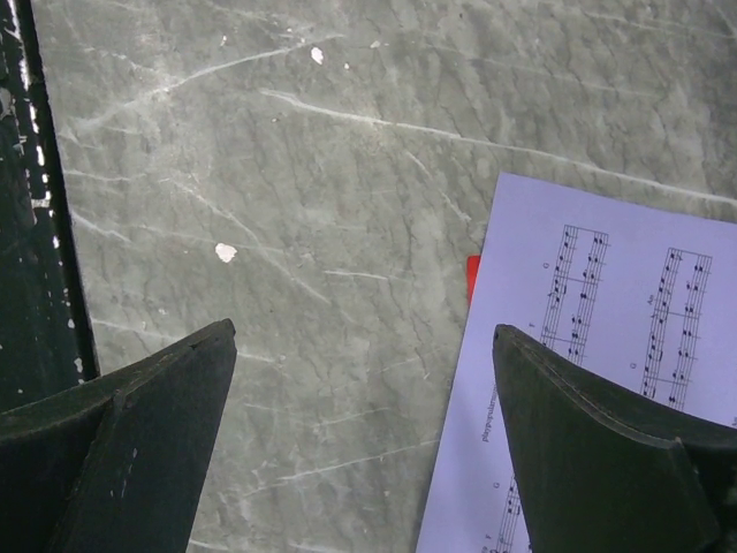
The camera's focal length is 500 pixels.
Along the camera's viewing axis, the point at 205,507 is 252 mm out.
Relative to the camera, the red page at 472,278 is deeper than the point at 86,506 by 169 mm.
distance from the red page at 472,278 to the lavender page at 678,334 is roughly 105 mm
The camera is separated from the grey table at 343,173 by 246 mm.
